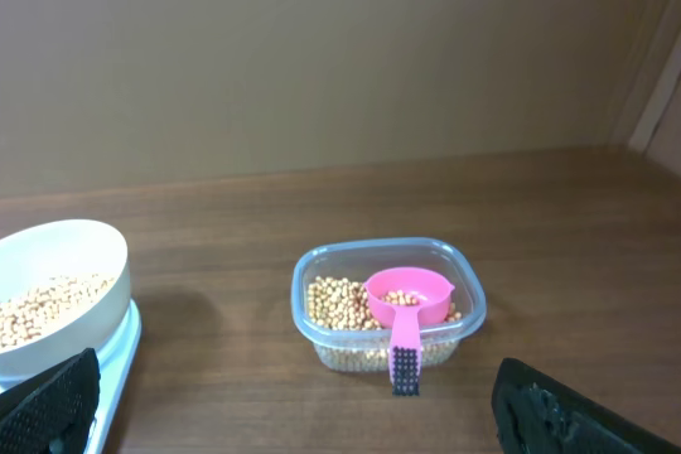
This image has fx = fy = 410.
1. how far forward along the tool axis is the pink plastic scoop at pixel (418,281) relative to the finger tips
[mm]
In the pointing direction, the distance still to close between the jaws and the pink plastic scoop at pixel (418,281) is 265 millimeters.
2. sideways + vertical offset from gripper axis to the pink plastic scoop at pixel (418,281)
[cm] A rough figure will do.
The in-plane displacement from the gripper axis to the pink plastic scoop at pixel (418,281) amounts to 11 centimeters to the right and 14 centimeters down.
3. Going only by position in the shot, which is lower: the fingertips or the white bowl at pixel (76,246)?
In the shot, the fingertips appear lower than the white bowl at pixel (76,246).
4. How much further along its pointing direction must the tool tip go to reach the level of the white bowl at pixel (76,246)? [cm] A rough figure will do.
Along the gripper's pointing direction, the white bowl at pixel (76,246) lies ahead of the fingertips by 31 centimeters.
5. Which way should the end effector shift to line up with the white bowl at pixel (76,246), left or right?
Measured against the claw, the white bowl at pixel (76,246) lies left.
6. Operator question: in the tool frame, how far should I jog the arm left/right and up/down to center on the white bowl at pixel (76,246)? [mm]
To center the white bowl at pixel (76,246) on the tool axis, the gripper moves 234 millimeters to the left and 126 millimeters down.
